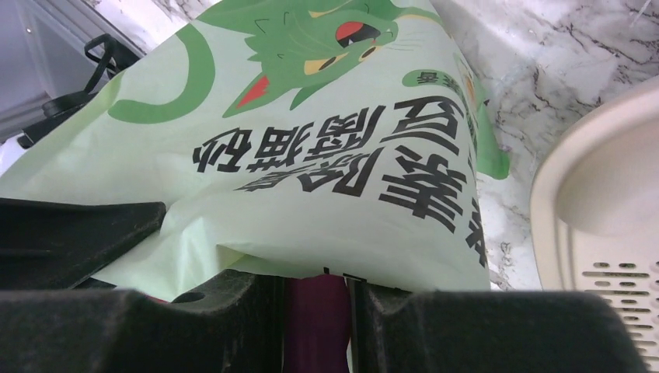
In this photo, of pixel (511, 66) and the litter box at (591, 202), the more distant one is pixel (511, 66).
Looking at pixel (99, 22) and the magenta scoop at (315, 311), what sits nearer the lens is the magenta scoop at (315, 311).
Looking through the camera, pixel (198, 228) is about 4 inches away.
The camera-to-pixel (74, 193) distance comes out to 6 inches.
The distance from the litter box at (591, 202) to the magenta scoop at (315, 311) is 5 inches.
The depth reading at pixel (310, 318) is 4 inches.
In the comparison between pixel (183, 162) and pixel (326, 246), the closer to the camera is pixel (326, 246).
